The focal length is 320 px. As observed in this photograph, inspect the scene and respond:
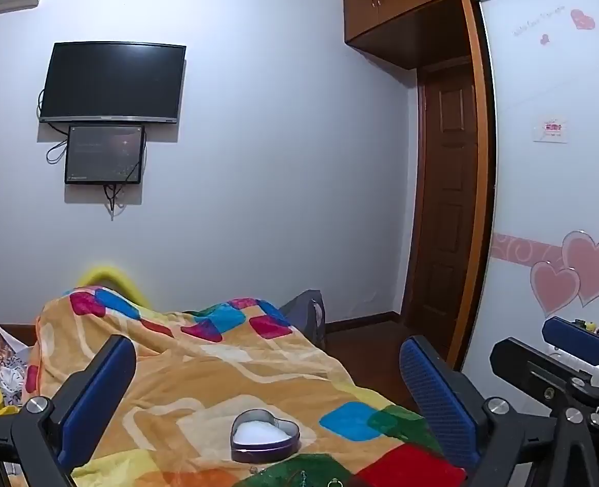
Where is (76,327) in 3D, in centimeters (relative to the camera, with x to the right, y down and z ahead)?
(-54.3, 20.8, 61.4)

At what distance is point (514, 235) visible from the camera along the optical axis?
105.4 cm

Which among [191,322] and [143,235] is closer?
[191,322]

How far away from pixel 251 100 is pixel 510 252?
1.504 metres

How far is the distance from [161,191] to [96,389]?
1575 millimetres

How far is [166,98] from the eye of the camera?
134.8cm

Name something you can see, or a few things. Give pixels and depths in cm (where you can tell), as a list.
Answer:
- thin chain [303,479]
- blanket [190,380]: 50.1 cm
- wardrobe [575,174]
- heart-shaped purple tin [265,435]: 39.3 cm

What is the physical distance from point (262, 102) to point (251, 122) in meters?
0.145

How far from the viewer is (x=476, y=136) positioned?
1.754m

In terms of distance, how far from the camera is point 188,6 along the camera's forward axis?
1.346 m

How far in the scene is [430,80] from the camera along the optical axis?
2.042 m

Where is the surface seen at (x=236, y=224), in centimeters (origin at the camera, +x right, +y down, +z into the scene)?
(-34.7, -10.5, 171.1)

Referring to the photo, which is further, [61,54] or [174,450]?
[61,54]

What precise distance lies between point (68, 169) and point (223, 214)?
85.7 cm

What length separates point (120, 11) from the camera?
45.89 inches

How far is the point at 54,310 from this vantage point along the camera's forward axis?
24.68 inches

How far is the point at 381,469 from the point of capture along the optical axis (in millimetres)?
331

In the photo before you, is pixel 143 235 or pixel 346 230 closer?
pixel 143 235
